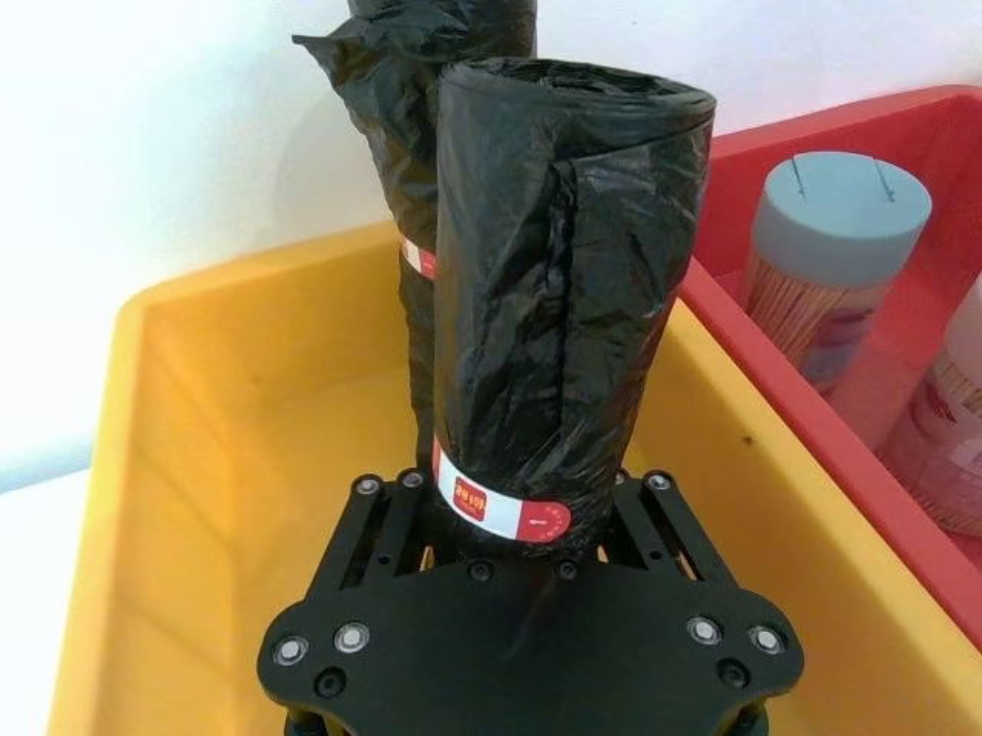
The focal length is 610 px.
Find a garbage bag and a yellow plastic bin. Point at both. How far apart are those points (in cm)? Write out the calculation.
Garbage bag: at (574, 161), depth ≈ 8.1 cm
Yellow plastic bin: at (257, 390), depth ≈ 25.7 cm
Difference across the image ≈ 11.7 cm
Depth difference = 25.7 − 8.1 = 17.6 cm
Distance = √(difference across the image² + depth difference²) = √(11.7² + 17.6²) = 21.1 cm
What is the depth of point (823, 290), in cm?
19.9
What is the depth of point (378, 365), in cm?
27.0
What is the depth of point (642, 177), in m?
0.083
